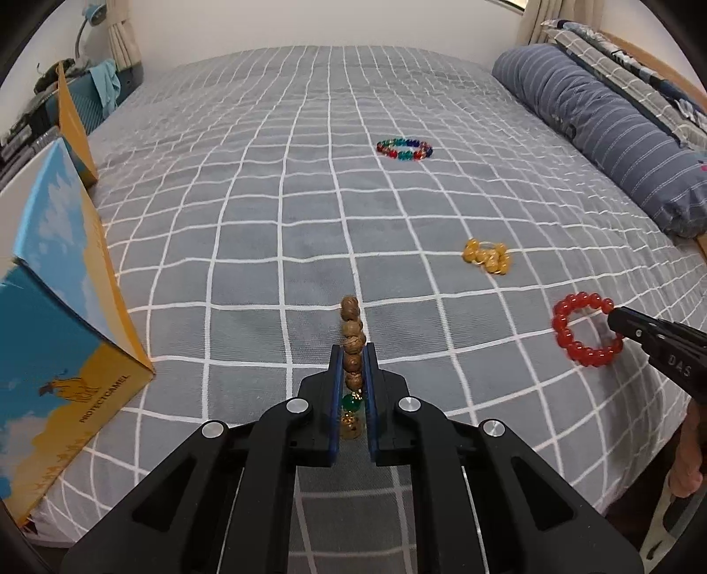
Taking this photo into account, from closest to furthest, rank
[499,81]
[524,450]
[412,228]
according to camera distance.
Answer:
1. [524,450]
2. [412,228]
3. [499,81]

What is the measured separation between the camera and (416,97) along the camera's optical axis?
483 mm

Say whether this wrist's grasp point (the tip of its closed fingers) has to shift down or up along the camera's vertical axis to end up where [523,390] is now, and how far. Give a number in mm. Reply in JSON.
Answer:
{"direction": "down", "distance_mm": 26}

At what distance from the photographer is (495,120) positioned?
45.1cm

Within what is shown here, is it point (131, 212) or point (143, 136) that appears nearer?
point (131, 212)

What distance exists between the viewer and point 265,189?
0.22 metres

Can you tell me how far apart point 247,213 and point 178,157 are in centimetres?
19.7

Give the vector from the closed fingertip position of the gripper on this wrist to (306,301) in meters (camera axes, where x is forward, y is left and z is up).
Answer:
(0.032, 0.027, 0.027)

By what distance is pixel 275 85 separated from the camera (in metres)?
0.51

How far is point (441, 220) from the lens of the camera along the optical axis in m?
0.21

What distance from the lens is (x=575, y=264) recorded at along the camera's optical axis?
0.20 metres

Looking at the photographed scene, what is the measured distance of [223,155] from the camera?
0.27 meters

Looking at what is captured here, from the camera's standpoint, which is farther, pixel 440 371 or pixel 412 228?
pixel 412 228

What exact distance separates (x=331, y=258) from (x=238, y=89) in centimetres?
64.2

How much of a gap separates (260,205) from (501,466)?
0.737 ft

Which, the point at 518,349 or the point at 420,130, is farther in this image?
the point at 420,130

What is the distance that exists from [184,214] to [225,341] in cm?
13.4

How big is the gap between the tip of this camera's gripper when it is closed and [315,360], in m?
0.02

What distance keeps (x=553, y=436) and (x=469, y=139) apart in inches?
15.66

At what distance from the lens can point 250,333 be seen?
148 mm

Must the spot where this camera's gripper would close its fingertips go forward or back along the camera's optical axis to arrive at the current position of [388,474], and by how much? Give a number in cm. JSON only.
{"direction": "back", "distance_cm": 2.1}

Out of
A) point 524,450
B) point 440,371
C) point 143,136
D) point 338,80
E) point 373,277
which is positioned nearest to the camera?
point 524,450

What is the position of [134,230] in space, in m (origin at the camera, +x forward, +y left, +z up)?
(0.191, 0.205, 0.056)

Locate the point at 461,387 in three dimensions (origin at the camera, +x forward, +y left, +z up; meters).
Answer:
(0.135, -0.062, -0.055)

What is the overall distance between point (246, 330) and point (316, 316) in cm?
4.2

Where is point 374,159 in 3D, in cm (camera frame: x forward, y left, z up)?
(26.3, -2.4, 13.7)

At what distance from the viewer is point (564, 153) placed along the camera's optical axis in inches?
16.01
